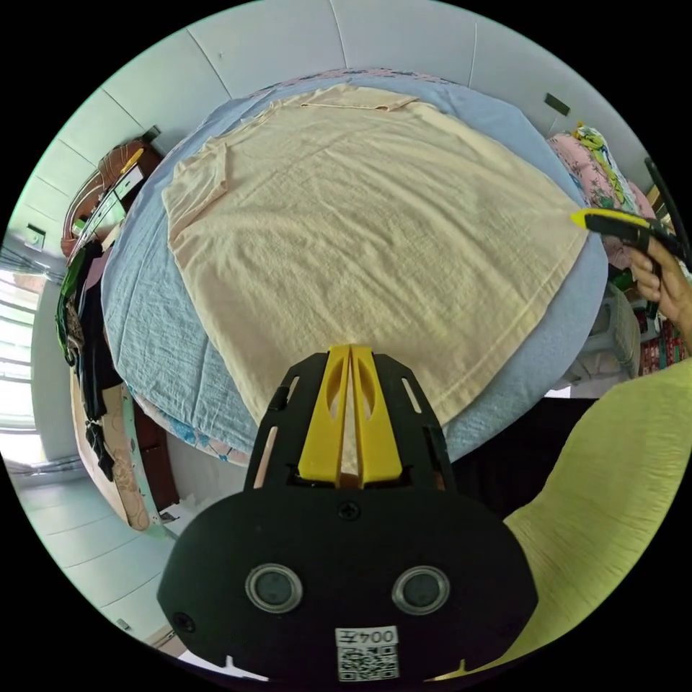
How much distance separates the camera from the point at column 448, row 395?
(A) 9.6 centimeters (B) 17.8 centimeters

(B) 17.8 centimeters

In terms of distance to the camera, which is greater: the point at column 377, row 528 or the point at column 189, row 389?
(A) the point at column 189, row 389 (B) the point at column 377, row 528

(A) the point at column 189, row 389

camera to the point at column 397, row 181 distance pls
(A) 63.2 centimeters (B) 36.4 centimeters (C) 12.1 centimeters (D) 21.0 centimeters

(D) 21.0 centimeters

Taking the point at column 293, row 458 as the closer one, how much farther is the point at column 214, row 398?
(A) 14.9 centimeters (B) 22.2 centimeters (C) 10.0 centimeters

(A) 14.9 centimeters

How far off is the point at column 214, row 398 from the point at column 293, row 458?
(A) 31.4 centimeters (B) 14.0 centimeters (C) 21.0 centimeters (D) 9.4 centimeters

(C) 21.0 centimeters

